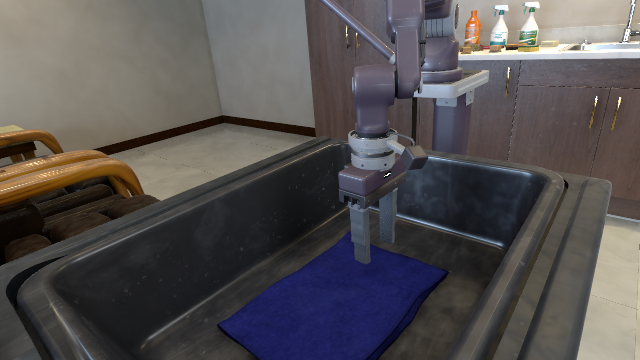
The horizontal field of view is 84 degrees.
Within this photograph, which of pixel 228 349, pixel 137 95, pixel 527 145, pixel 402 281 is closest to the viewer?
pixel 228 349

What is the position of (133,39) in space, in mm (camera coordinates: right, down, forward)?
(-2100, -1582, 3996)

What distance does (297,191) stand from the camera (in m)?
0.70

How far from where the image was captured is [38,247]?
135.9 centimetres

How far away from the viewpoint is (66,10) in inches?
137.19

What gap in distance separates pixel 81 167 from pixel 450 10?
1614mm

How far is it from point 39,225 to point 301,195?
1.44 metres

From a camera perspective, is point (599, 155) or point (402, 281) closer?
point (402, 281)

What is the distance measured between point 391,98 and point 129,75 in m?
4.37

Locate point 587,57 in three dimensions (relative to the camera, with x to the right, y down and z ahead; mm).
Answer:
(1348, -617, 1788)

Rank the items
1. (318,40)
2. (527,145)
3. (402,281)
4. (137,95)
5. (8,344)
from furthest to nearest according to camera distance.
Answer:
(137,95) > (318,40) > (527,145) > (402,281) > (8,344)

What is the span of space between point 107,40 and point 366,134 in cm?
430.4

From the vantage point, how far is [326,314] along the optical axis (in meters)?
0.50

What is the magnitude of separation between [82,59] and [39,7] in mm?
533

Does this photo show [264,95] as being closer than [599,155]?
No

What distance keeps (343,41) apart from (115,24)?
8.681ft

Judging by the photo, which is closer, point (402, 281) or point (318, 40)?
point (402, 281)

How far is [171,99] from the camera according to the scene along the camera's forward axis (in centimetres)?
446.4

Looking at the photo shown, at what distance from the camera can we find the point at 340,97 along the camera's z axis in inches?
121.07

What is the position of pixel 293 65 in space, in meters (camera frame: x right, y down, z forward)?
(-0.291, -1.258, 3.897)

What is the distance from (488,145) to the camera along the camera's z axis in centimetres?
228.7

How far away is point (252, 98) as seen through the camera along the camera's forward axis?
4.54 m

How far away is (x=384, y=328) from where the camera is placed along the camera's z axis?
465 mm
